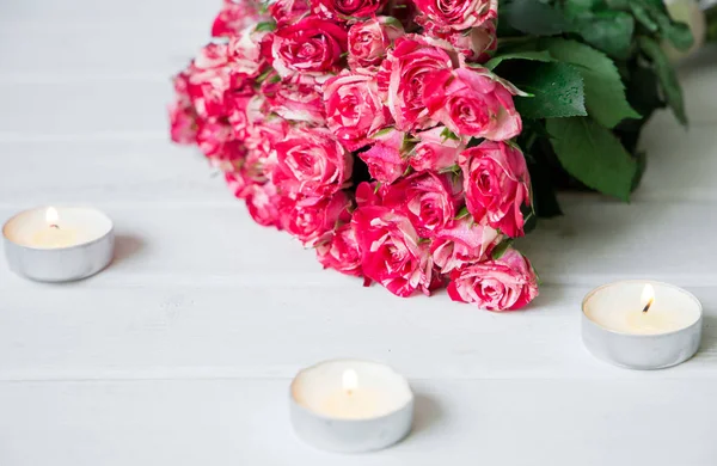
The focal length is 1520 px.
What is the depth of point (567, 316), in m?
0.539
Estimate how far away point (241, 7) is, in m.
0.610
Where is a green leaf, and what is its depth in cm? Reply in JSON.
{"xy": [595, 80], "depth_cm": 58.4}
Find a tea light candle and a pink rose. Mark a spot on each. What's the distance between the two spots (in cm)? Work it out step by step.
Tea light candle: pixel (350, 405), depth ≈ 46.9 cm
Pink rose: pixel (496, 185), depth ≈ 50.4 cm
Offset across the image ≈ 8.4 cm
Depth offset = 50.4 - 46.9 = 3.5 cm
Distance = √(offset across the image² + depth offset²) = √(8.4² + 3.5²) = 9.1 cm
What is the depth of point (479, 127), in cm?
49.8
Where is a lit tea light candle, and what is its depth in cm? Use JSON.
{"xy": [642, 324], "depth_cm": 51.5}
